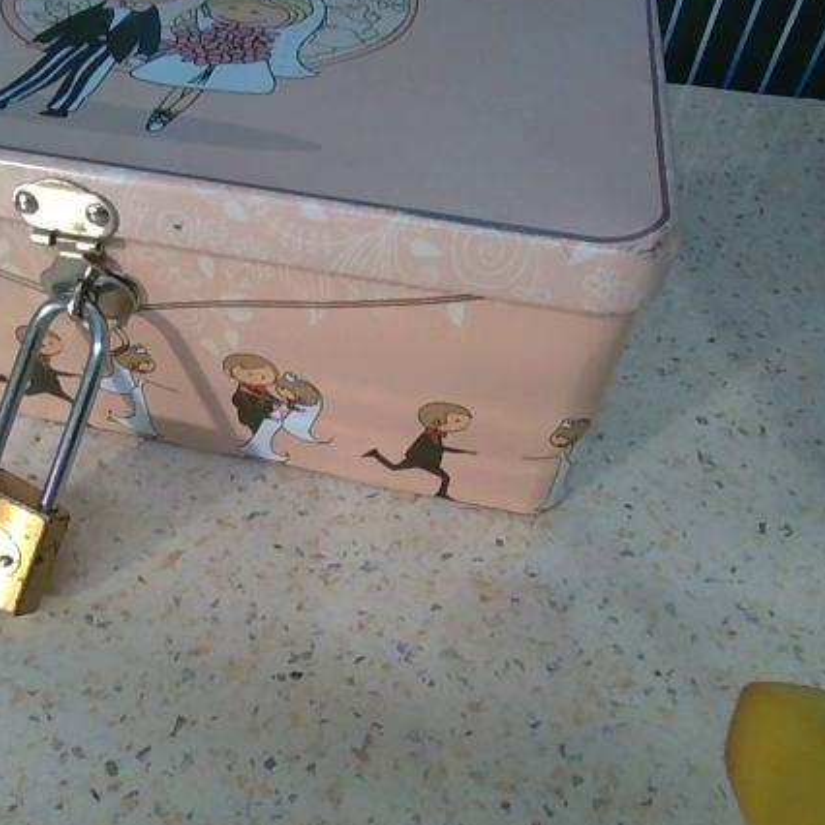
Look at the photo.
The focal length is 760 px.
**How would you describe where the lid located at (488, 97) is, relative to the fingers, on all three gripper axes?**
Shift 33 mm to the right, 67 mm up and 126 mm forward.

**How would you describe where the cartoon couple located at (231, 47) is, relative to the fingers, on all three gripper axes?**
Shift 30 mm to the left, 78 mm up and 148 mm forward.

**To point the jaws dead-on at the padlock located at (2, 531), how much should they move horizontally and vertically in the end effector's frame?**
To line the gripper up with the padlock located at (2, 531) in its own frame, it should move 78 mm to the left and 21 mm down.

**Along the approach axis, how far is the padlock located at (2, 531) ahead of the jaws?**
About 76 mm along the axis.

